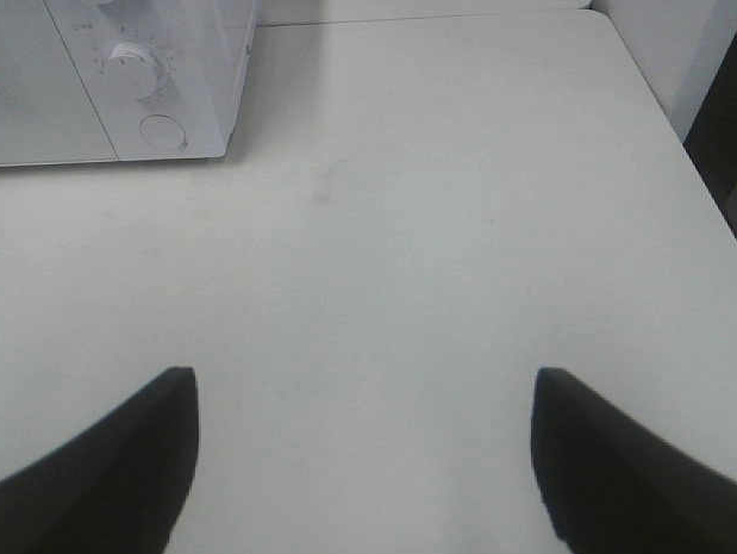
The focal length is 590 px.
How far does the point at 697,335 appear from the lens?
1.304 ft

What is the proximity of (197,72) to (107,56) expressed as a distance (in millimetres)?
62

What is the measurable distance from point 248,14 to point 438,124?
9.07 inches

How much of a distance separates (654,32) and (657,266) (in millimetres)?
265

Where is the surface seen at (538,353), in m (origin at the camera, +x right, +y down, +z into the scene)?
(0.111, 0.050, 0.392)

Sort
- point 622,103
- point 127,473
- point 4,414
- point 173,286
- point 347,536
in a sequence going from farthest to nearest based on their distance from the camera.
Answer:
point 622,103
point 173,286
point 4,414
point 347,536
point 127,473

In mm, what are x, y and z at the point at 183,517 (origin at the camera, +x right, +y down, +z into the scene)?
(-101, 131, 333)

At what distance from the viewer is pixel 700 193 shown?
1.591 ft

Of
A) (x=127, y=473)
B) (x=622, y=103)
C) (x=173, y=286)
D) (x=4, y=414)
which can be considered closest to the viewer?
(x=127, y=473)

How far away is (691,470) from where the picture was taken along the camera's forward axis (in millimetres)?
84

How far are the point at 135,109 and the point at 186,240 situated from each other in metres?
0.111

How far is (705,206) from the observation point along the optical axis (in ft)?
1.558

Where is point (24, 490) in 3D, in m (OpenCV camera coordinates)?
(-0.042, 0.026, 0.075)

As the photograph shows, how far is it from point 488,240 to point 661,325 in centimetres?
13.2

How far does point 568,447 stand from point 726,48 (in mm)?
522

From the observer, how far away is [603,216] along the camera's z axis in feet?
1.541

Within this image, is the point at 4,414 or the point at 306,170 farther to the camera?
the point at 306,170

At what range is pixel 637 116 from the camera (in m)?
0.551

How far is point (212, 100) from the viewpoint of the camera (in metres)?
0.466

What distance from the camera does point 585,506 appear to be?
0.100 metres

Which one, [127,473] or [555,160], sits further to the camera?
[555,160]

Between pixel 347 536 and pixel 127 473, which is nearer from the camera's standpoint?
pixel 127 473

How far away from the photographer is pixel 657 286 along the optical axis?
424 millimetres
